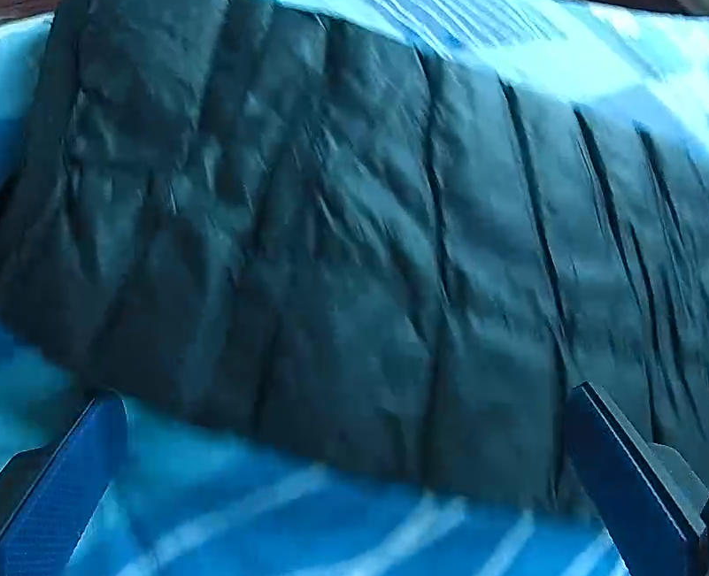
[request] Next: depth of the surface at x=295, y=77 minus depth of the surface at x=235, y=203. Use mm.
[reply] About 24 millimetres.
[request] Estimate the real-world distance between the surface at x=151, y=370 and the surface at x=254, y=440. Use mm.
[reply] About 27 millimetres.
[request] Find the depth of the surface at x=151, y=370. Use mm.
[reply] About 110 millimetres.
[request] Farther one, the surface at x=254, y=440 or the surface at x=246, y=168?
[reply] The surface at x=246, y=168.
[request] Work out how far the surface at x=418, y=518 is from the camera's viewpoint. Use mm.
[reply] About 120 millimetres.
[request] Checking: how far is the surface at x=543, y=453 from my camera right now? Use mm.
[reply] About 130 millimetres.
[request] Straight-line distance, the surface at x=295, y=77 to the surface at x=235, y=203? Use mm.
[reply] About 50 millimetres.
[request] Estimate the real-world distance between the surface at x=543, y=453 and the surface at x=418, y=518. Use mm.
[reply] About 37 millimetres.
